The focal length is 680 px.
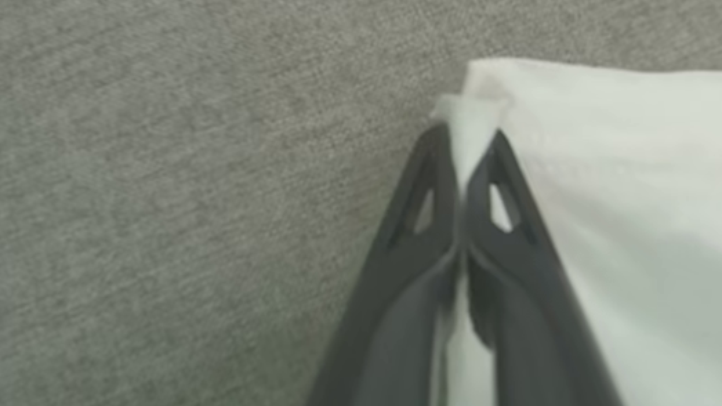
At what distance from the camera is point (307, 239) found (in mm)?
121

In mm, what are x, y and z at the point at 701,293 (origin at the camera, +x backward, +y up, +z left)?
(-119, -17, -62)

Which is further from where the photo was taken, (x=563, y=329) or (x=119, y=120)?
(x=119, y=120)

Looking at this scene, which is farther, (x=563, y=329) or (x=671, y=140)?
(x=671, y=140)

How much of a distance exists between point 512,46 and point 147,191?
71 mm

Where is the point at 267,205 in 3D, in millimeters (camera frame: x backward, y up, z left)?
(-122, 0, 16)

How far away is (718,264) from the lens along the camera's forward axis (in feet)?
0.39

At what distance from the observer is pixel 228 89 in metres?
0.12

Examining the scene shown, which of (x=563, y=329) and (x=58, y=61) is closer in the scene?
(x=563, y=329)

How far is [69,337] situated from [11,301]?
0.039 feet

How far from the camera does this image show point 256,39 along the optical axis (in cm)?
12.5

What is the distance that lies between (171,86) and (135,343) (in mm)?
45

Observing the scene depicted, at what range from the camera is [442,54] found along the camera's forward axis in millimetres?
124

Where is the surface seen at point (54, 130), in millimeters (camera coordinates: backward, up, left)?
(-125, 13, 54)

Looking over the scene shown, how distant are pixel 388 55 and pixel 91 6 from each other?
0.06 meters

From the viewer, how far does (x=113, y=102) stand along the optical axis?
0.12 m

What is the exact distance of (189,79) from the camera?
12.5 centimetres

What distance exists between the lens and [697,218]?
0.12 meters

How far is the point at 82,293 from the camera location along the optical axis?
12.2cm

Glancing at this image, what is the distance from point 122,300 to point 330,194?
39 mm

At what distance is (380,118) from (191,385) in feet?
0.18
